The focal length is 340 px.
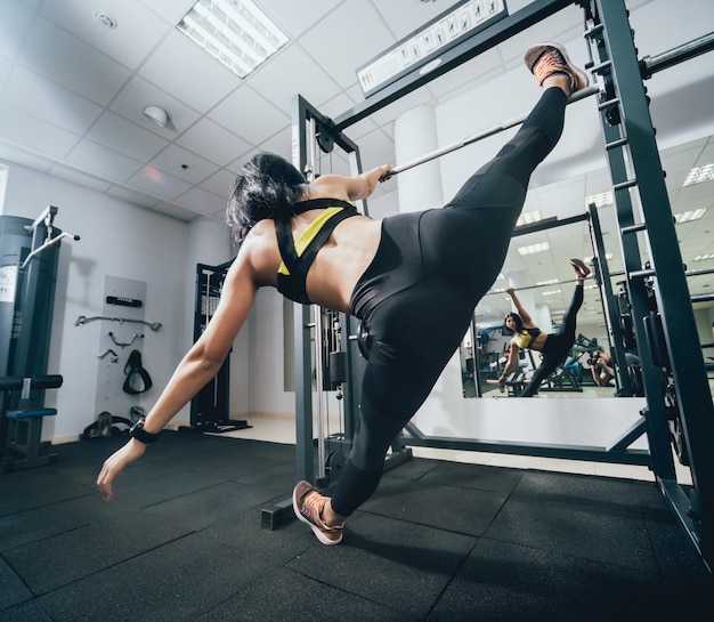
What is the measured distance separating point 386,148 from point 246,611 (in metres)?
4.27

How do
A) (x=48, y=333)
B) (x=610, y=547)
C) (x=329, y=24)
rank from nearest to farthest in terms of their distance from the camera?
(x=610, y=547) → (x=329, y=24) → (x=48, y=333)

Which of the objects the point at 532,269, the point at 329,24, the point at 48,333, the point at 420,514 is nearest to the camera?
the point at 420,514

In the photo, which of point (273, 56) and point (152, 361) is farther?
point (152, 361)

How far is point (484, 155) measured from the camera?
312 centimetres

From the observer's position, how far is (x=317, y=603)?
2.90 ft

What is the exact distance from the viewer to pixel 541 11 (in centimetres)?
139

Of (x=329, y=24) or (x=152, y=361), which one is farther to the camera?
(x=152, y=361)

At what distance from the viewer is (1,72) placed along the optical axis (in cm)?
291

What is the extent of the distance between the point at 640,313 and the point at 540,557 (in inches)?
38.7

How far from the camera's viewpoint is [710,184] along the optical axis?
13.3ft

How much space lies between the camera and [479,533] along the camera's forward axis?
124 centimetres

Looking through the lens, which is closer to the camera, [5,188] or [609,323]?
[609,323]

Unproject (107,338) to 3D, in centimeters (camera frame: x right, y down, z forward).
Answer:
(-334, 37, 452)

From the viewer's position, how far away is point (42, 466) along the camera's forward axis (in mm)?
2799

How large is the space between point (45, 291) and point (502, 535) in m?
4.50

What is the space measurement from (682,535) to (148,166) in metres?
5.45

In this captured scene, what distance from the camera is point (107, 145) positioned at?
3.83m

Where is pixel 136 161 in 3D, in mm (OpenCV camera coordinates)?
(-2703, -1830, 4121)

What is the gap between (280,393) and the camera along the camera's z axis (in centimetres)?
548

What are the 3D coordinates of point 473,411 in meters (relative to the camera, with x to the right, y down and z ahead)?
(0.97, 0.83, 2.79)

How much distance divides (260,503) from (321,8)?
3.32 metres

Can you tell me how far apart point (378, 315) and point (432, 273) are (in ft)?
0.52
